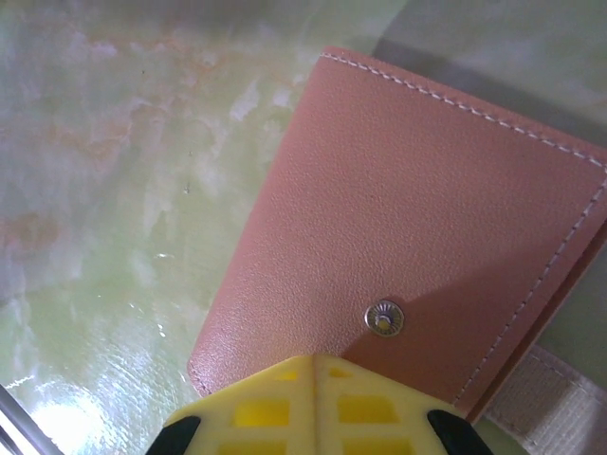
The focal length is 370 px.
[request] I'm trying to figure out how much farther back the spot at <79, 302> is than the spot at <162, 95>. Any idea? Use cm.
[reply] 3.0 cm
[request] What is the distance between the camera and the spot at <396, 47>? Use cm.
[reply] 10.0 cm
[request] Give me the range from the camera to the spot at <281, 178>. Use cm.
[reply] 10.1 cm
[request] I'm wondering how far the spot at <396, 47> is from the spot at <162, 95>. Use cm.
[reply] 9.2 cm
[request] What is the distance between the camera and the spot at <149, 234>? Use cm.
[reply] 14.9 cm
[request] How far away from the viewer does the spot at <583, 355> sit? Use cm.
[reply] 8.1 cm
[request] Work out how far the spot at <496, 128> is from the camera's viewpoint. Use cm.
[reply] 7.9 cm
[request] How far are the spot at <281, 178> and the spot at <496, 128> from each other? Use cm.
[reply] 5.3 cm
